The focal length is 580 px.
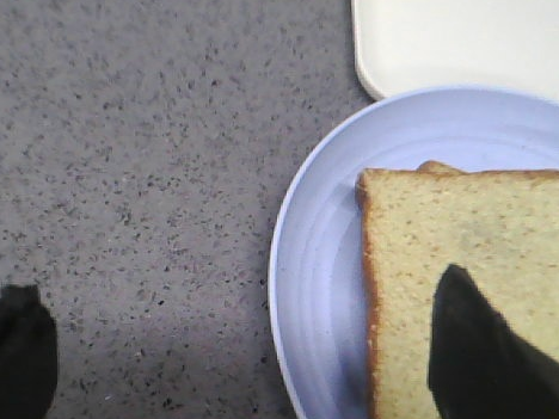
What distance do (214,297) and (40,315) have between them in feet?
0.519

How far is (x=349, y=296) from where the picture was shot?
0.255 metres

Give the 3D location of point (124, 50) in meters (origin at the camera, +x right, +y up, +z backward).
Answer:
(-0.081, 0.083, -0.303)

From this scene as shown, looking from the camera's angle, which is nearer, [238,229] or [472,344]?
[472,344]

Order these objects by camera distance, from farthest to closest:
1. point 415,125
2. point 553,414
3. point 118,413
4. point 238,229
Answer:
point 415,125 > point 238,229 > point 118,413 > point 553,414

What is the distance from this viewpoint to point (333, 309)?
0.818ft

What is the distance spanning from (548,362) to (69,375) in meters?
0.187

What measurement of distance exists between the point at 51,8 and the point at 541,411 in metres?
0.308

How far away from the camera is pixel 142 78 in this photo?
296mm

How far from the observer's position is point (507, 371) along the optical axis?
0.277ft

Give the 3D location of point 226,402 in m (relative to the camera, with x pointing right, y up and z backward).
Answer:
(-0.021, -0.075, -0.228)

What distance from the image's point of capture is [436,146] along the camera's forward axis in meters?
0.296

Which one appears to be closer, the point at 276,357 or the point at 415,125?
the point at 276,357

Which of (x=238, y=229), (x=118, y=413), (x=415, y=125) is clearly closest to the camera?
(x=118, y=413)

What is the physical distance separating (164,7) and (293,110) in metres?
0.096

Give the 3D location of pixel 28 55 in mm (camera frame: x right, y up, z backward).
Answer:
(-126, 77, -290)

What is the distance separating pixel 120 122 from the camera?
281mm

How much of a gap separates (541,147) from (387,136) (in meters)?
0.083

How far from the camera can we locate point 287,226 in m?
0.239

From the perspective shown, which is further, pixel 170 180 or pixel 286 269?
pixel 170 180

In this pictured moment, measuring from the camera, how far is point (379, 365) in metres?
0.207

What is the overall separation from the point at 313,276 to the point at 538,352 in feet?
0.557

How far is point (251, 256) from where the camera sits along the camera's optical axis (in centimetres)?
26.0
